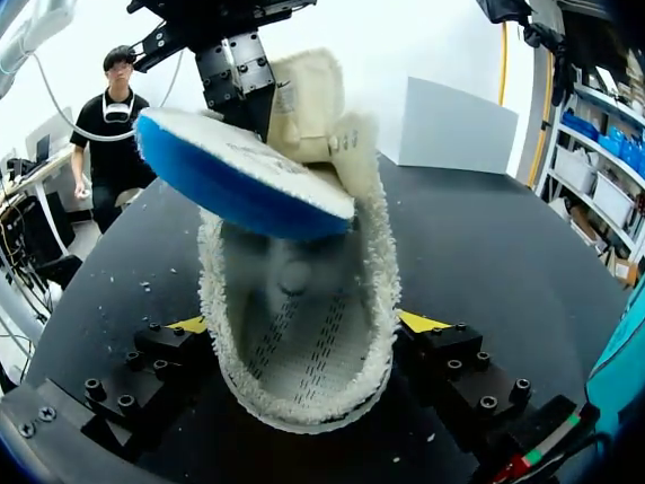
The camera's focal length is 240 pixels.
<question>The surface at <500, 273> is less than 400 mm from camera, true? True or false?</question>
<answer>true</answer>
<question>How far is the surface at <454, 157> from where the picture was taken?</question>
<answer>~353 mm</answer>
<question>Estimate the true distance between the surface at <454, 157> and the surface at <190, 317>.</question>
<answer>~433 mm</answer>
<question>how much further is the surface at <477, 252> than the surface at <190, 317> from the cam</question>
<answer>~64 mm</answer>
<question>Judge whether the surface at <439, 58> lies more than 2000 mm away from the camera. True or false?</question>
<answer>false</answer>
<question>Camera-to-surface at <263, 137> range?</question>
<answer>~132 mm</answer>
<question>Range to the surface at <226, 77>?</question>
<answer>~111 mm</answer>
